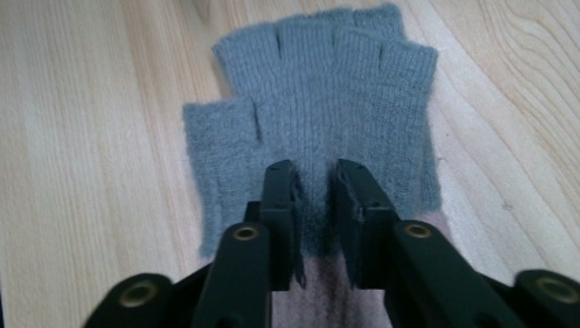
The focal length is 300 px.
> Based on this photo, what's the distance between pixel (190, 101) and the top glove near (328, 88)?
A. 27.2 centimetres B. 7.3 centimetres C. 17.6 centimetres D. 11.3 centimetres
B
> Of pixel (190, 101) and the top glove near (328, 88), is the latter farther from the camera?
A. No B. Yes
A
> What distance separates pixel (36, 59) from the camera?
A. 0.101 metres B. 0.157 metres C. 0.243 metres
B
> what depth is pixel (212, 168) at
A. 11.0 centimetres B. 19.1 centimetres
A
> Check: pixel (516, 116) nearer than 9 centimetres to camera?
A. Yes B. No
B
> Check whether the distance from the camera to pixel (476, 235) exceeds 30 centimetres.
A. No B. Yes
A
